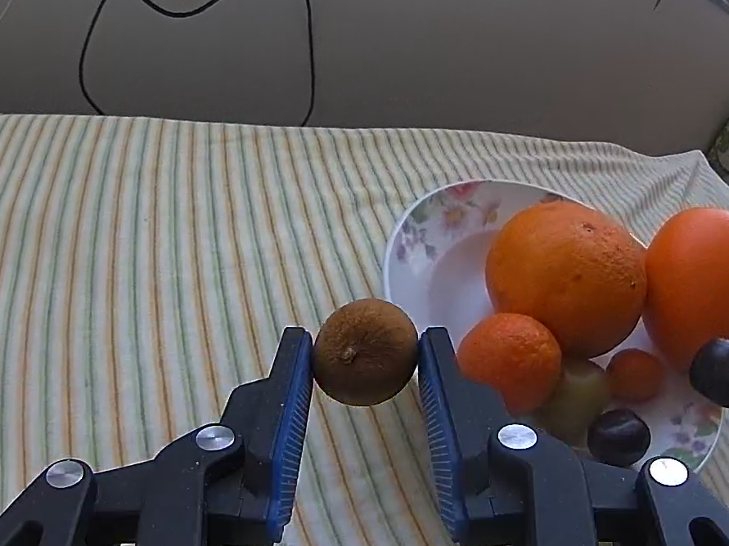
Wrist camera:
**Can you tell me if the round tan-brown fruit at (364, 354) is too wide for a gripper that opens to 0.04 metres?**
Nope

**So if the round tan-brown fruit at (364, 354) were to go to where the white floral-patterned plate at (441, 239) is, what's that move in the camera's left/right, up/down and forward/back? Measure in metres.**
0.035 metres to the right, then 0.020 metres up, then 0.118 metres forward

